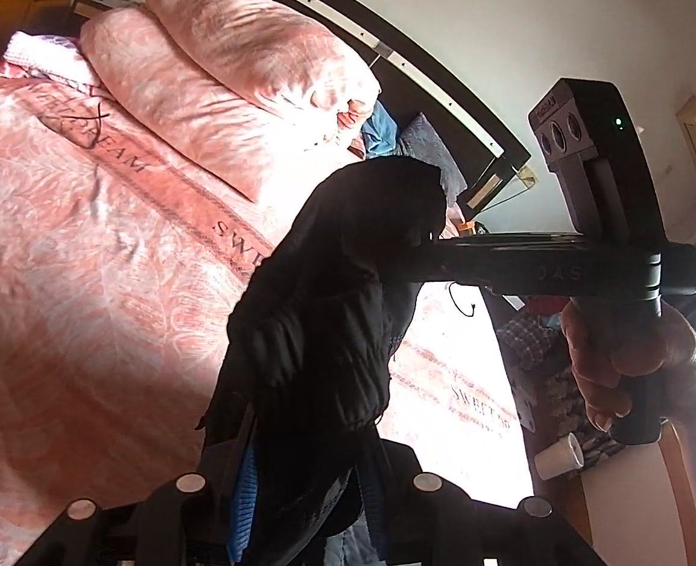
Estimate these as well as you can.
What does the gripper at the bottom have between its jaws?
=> A black padded garment
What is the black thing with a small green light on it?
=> It looks like a handheld electronic device with round lenses on its front.
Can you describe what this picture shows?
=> A gripper holds a dark piece of clothing over a bed with pink patterned bedding, while a hand grips a black device on the right.
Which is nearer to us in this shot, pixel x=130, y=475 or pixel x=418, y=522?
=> pixel x=418, y=522
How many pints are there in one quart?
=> Two pints
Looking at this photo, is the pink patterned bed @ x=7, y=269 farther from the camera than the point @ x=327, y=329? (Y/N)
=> Y
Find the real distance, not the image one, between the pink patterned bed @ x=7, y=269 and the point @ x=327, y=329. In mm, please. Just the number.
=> 430
